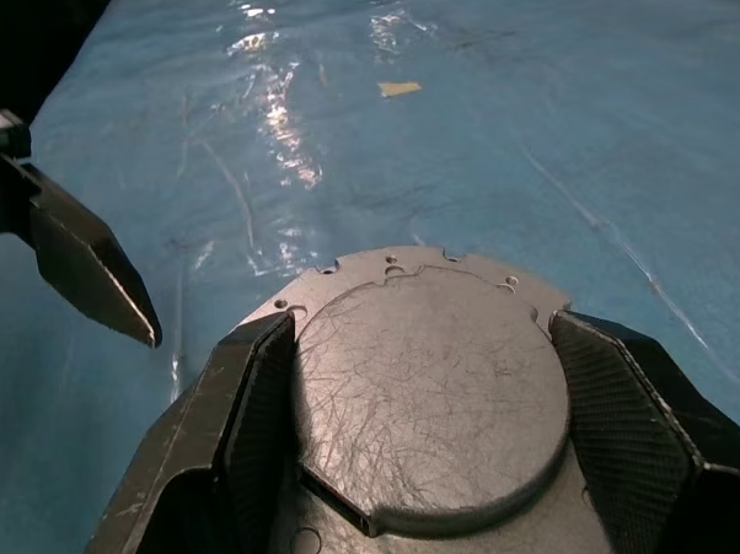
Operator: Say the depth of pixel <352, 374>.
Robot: 90 mm
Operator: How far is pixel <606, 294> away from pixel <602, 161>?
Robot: 93 mm
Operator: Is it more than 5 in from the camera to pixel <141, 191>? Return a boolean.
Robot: true
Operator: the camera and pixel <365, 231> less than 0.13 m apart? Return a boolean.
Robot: false
